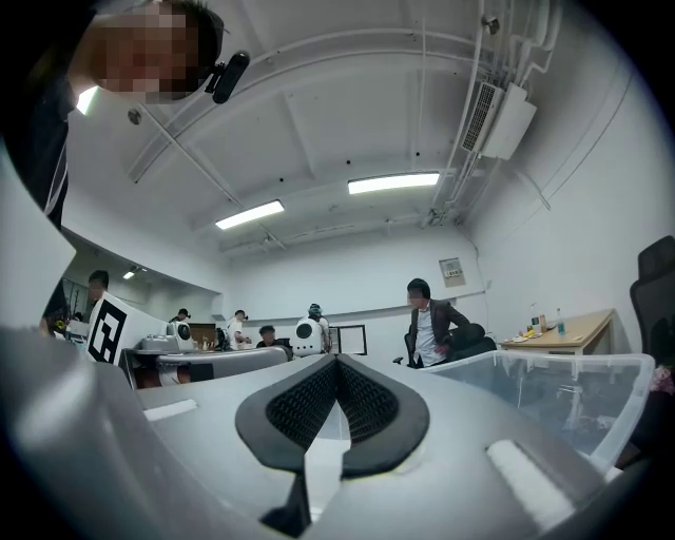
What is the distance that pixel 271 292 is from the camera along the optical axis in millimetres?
3259

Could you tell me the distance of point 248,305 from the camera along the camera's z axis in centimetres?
329.6

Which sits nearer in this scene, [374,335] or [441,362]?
[441,362]

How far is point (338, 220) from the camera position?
9.640 feet

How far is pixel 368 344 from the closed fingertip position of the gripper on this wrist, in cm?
288.9

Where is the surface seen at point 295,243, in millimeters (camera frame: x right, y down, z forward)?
(-905, -663, 3434)

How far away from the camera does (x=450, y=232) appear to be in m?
2.846

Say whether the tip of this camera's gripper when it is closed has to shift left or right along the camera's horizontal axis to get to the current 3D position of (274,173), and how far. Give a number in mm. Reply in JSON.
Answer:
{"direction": "left", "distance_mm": 944}

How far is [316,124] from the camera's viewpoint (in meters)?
1.541

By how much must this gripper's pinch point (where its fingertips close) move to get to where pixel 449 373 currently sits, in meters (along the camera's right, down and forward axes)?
(0.328, 0.233, 0.244)

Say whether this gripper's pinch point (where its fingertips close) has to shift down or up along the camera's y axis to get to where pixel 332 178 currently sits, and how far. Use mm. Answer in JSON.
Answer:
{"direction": "up", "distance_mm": 1445}

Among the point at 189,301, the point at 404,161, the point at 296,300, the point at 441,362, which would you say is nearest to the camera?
the point at 441,362

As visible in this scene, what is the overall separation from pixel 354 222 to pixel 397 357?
2544 mm

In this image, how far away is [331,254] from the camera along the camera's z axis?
3.230 metres

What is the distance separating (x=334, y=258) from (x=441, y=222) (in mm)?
2385

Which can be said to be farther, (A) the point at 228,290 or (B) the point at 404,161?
(A) the point at 228,290

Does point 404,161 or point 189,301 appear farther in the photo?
point 189,301

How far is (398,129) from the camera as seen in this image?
1596 millimetres

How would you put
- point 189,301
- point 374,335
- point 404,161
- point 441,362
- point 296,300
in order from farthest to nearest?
1. point 189,301
2. point 296,300
3. point 374,335
4. point 404,161
5. point 441,362

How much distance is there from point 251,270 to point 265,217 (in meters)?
1.364

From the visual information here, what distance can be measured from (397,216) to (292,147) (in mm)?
2051

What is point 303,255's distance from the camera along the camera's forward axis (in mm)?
3349

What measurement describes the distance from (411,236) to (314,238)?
2.019m

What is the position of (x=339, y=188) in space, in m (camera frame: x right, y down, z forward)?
(0.036, -1.272, 2.221)

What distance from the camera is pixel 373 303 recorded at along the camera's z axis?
2.806 m

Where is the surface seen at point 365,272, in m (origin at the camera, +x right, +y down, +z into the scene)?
(0.546, -0.007, 2.991)

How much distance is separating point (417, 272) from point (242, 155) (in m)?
3.440
